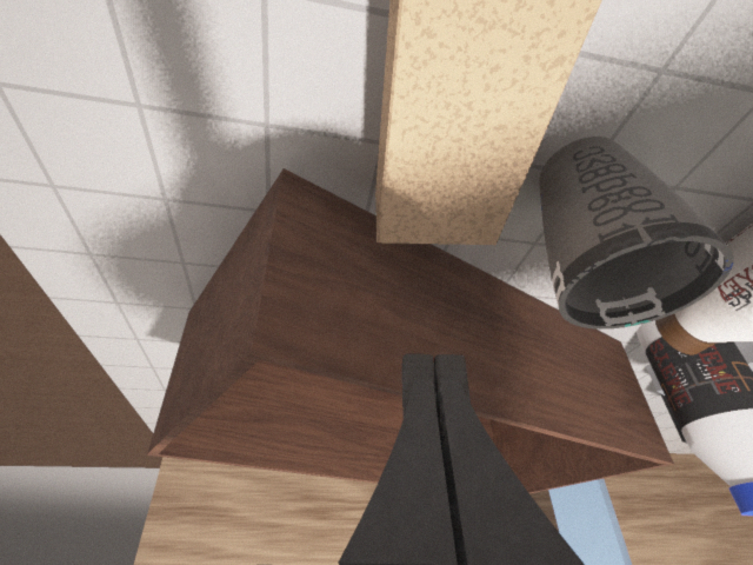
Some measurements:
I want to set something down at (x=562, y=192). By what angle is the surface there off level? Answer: ~80 deg
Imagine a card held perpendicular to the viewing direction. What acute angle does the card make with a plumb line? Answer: ~37 deg
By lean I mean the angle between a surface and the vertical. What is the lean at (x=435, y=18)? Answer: ~90 deg
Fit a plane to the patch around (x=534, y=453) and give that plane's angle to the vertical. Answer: ~0 deg
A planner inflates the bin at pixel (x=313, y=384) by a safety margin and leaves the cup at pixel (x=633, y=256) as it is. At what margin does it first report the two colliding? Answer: ~4.6 cm
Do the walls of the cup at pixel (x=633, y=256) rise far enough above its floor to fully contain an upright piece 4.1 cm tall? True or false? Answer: true
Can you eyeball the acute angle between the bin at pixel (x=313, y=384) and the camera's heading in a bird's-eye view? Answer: ~53 deg
